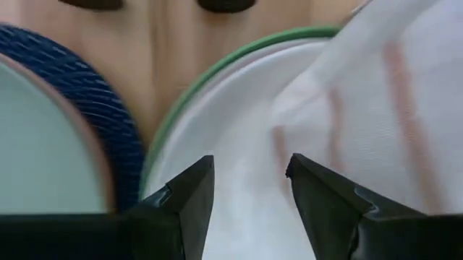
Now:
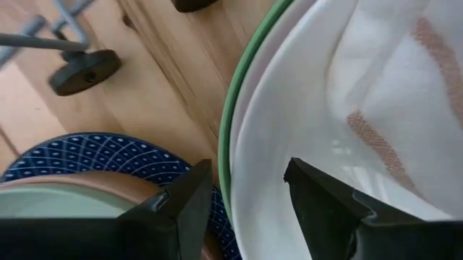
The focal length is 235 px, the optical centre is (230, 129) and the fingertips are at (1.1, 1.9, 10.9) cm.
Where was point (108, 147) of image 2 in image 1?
[63, 64]
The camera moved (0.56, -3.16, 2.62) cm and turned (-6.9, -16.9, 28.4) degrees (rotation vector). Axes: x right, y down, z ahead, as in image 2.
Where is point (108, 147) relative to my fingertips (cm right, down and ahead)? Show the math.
Match in image 1: (63, 64)
Lens distortion: small
Without the rotation = (63, 64) rotated by (6.9, 16.9, -28.4) degrees = (132, 107)
Parallax in y = 107 - 147 = -40 px
Pixels from centre = 107 - 129 = -22 px
Depth = (focal length × move down - pixels from centre × move ahead) / parallax = (235 × (-3.16) - (-22) × 2.62) / (-40) = (-742.6 - (-57.64)) / (-40) = -684.96 / (-40) = 17.1 cm
Right of the camera = (x - centre x) × depth / focal length = (108 - 230) × 17.1 / 235 = -8.9 cm
Down from the camera = (y - centre y) × depth / focal length = (147 - 129) × 17.1 / 235 = 1.3 cm
From the fingertips = (right, down, depth) - fingertips = (-8.9, 1.3, 17.1) - (1.1, 1.9, 10.9) = (-10.0, -0.6, 6.2) cm
Between the fingers? no
